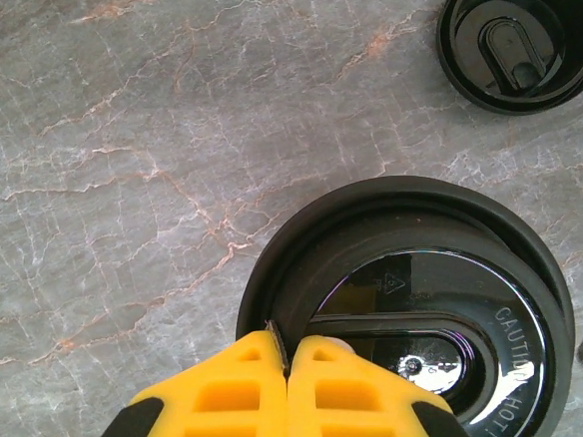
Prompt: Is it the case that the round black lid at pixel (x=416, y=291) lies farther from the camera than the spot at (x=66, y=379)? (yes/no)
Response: no

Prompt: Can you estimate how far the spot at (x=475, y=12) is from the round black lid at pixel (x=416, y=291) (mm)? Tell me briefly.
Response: 211 mm

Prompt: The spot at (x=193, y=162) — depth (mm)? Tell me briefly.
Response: The spot at (x=193, y=162) sits about 239 mm away.

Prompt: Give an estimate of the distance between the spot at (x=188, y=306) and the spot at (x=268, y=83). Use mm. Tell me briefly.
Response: ~147 mm

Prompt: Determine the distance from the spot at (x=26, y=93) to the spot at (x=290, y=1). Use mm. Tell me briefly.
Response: That's roughly 171 mm.

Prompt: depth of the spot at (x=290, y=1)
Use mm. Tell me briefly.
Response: Maybe 233 mm.

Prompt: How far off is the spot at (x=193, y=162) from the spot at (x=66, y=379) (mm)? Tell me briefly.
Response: About 162 mm, straight-line.

